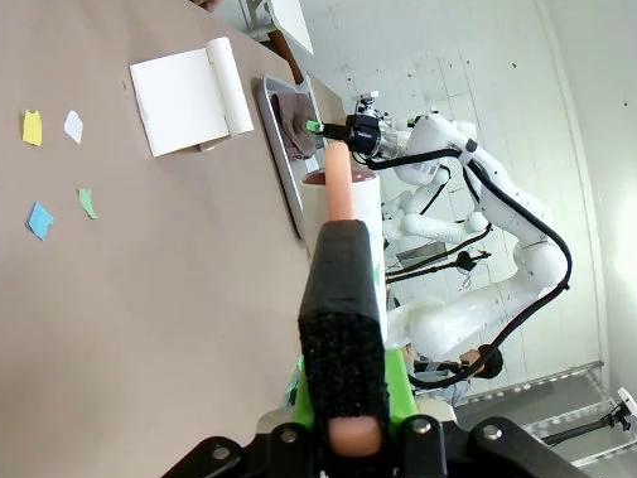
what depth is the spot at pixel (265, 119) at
Relative to the camera, the spot at pixel (265, 119) sits at a depth of 34.0 inches.

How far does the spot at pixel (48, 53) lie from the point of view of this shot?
From where the picture was taken, the spot at pixel (48, 53) is about 12.1 inches away.

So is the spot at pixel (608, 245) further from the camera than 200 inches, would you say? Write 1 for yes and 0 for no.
0

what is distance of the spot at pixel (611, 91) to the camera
The distance between the lens and the spot at pixel (611, 91) is 104.2 inches.

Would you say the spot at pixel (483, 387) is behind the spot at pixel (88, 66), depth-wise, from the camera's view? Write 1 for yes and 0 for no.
1

